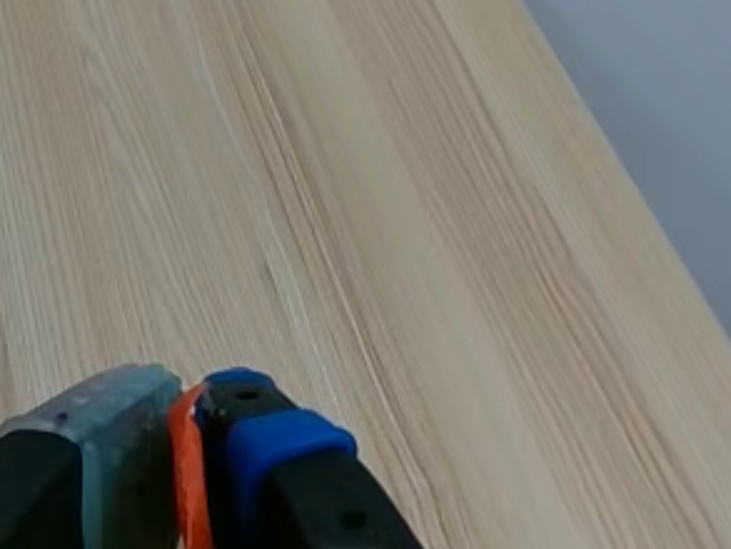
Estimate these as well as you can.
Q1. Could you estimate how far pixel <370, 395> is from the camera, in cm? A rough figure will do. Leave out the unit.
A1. 50

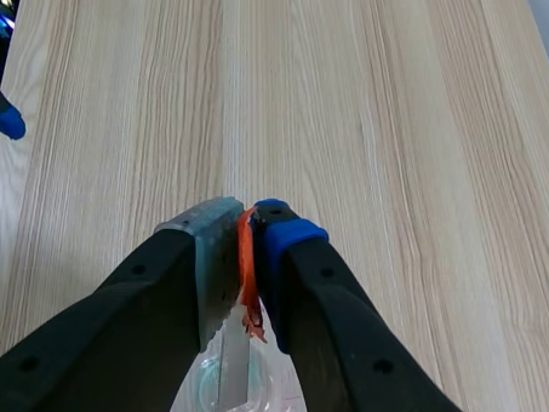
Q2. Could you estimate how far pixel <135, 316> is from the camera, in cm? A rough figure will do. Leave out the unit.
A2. 8

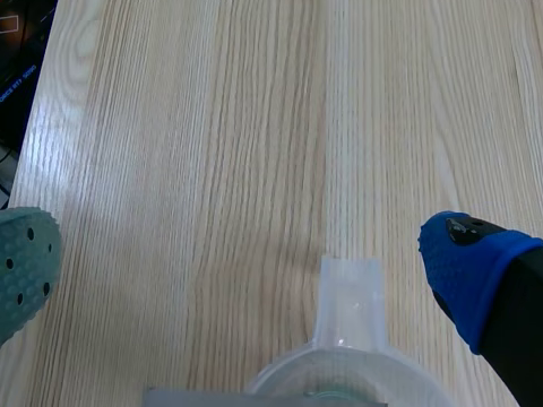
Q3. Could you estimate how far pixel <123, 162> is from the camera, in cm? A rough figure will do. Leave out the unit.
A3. 31

